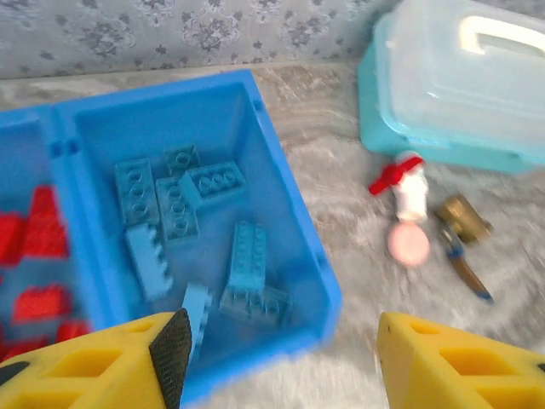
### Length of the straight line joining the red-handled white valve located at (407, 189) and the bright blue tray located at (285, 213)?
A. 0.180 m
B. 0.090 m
A

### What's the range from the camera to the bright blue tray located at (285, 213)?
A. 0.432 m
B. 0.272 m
B

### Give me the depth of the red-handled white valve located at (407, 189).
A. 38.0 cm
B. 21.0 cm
A

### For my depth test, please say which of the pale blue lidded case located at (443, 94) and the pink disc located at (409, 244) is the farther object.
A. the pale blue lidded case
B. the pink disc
B

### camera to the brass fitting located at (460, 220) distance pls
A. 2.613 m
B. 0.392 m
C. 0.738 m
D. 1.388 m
B

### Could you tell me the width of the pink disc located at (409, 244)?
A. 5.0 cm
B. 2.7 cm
A

